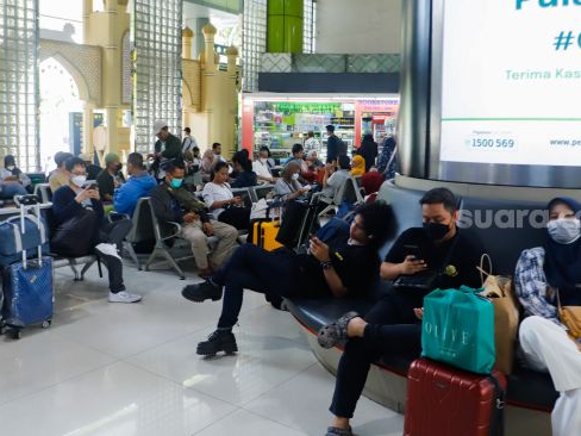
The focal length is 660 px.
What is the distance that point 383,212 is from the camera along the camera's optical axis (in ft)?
14.1

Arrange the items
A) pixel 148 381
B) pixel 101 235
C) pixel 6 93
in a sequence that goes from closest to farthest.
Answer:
pixel 148 381 < pixel 101 235 < pixel 6 93

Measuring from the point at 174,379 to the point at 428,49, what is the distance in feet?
8.61

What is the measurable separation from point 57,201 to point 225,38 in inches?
846

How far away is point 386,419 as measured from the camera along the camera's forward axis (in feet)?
11.6

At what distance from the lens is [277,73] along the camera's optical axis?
56.7ft

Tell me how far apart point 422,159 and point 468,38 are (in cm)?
81

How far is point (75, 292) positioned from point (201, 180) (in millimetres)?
5406

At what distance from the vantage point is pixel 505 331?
304 cm

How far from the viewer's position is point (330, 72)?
1768 cm

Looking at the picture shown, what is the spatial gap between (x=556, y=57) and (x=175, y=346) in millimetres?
3046

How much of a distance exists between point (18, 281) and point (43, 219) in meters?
0.94

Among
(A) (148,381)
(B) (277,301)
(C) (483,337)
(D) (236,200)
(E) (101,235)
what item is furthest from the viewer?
(D) (236,200)

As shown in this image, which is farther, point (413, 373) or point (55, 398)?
point (55, 398)

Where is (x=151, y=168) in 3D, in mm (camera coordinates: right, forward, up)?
(-2373, 11133, 845)

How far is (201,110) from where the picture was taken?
2168 cm

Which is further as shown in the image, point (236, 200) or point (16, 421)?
point (236, 200)

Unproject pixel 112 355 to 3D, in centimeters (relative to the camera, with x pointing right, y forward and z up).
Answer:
(-121, 440, -93)

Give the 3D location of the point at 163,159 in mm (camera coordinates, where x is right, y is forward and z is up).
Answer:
(-2064, 10600, 959)

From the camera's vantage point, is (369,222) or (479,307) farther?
(369,222)

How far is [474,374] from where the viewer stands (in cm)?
278

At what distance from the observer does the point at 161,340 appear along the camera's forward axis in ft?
15.6

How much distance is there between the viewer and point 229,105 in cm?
2183
